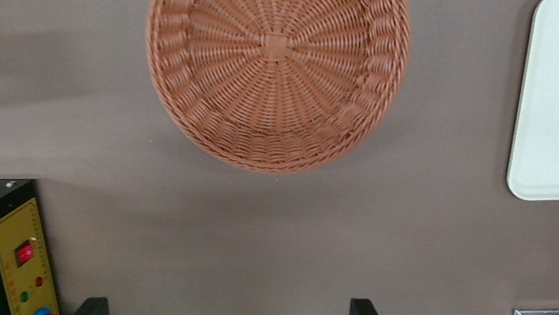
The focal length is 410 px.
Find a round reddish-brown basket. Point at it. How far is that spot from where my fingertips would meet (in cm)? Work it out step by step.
Where the fingertips would meet: at (232, 304), depth ≈ 16.3 cm
Round reddish-brown basket: at (279, 20), depth ≈ 48.7 cm
Ahead = object depth - fingertip depth = 48.7 - 16.3 = 32.4 cm
Right of the fingertips ≈ 3.2 cm
Down from the fingertips ≈ -23.6 cm
Total distance = sqrt(ahead^2 + right^2 + down^2) = sqrt(32.4^2 + 3.2^2 + (-23.6)^2) = 40.2 cm
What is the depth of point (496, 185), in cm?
55.3
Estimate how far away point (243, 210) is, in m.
0.578
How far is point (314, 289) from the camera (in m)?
0.614
